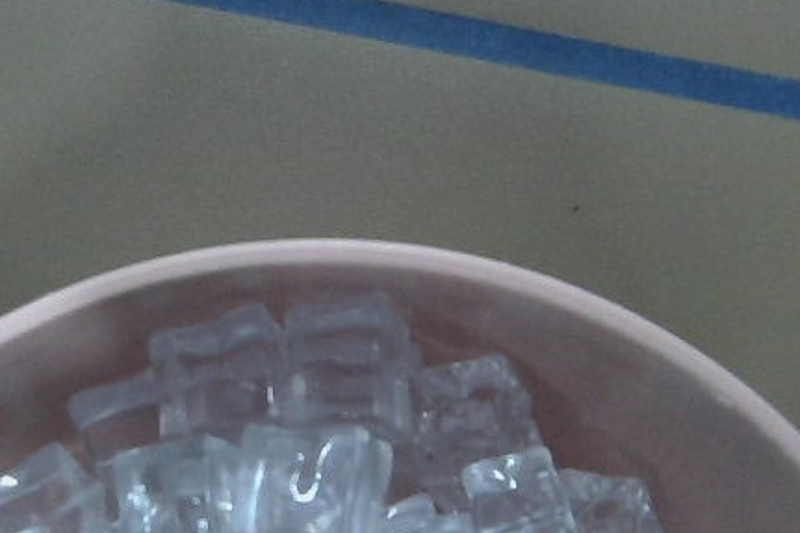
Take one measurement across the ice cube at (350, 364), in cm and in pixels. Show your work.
Real size: about 2.5 cm
Opposite edges: (287, 359), (412, 369)
Apparent size = sqrt((412 - 287)^2 + (369 - 359)^2) = 125 px
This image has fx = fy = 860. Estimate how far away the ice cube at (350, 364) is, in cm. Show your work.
Distance from the camera = focal length * real size / apparent size = 860 * 2.5 / 125 = 17.2 cm
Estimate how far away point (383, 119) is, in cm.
22.1
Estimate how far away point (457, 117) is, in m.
0.221
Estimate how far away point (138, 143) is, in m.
0.220
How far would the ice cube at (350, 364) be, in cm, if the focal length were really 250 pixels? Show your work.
Distance from the camera = focal length * real size / apparent size = 250 * 2.5 / 125 = 5.0 cm
